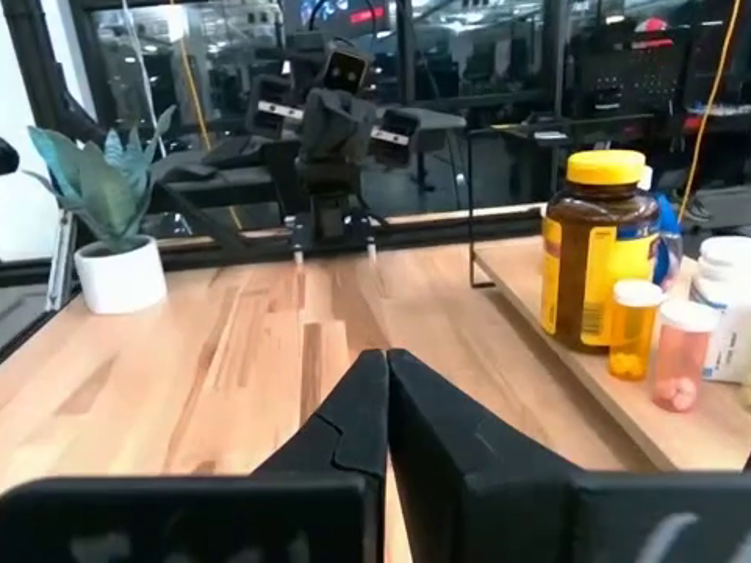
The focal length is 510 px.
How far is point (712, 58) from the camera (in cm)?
216.6
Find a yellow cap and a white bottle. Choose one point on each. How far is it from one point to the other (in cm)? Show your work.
Yellow cap: pixel (595, 166), depth ≈ 32.8 cm
White bottle: pixel (734, 286), depth ≈ 29.9 cm
Offset across the image ≈ 10.4 cm
Depth offset = 32.8 - 29.9 = 2.9 cm
Distance = √(offset across the image² + depth offset²) = √(10.4² + 2.9²) = 10.8 cm
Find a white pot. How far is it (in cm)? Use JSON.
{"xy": [122, 280], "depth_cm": 60.7}
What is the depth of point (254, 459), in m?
0.36
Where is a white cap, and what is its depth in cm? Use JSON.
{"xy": [689, 315], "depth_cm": 28.7}
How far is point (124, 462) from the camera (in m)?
0.37
